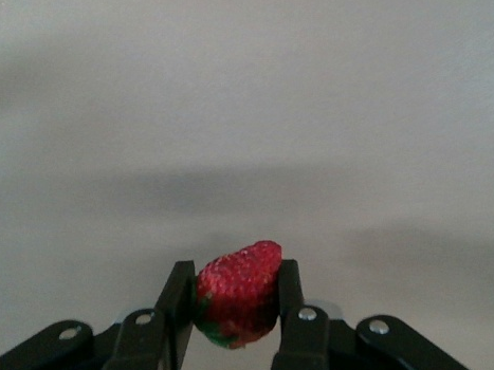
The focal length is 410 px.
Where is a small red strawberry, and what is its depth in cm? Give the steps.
Position in the image: (237, 292)
Opposite edges: (235, 348), (239, 251)
Size in the image = sqrt((239 - 235)^2 + (348 - 251)^2) = 97 px
Actual size: about 3.2 cm
Depth = focal length * actual size / size in the image = 410 * 3.2 / 97 = 13.5 cm
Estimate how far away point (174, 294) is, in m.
0.132
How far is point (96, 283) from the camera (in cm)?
28.4
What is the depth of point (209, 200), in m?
0.258
